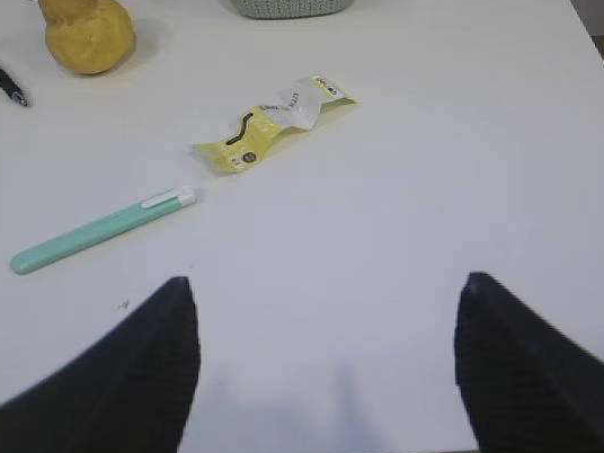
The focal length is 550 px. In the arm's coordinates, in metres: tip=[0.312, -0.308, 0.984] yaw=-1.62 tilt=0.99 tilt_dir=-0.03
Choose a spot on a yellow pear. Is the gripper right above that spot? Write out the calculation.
Yellow pear: pixel (90, 27)
Where the gripper would land: (328, 434)
Gap right in the image ~ -0.192 m
Gap up in the image ~ 0.310 m
Image right, in the arm's axes = (cos(yaw), sin(yaw)) = (cos(-1.62), sin(-1.62)) = (-0.049, -0.999)
Image up, in the arm's axes = (-sin(yaw), cos(yaw)) = (0.999, -0.049)
Move = gap right * image right + gap up * image up = -0.192 * (-0.049, -0.999) + 0.310 * (0.999, -0.049) = (0.319, 0.177) m
Goal = tip + move = (0.312, -0.308) + (0.319, 0.177) = (0.631, -0.131) m
Length of the move = sqrt(0.319**2 + 0.177**2) = 0.365 m
Lined up (within 0.02 m)? 0.365 >= 0.02, so no
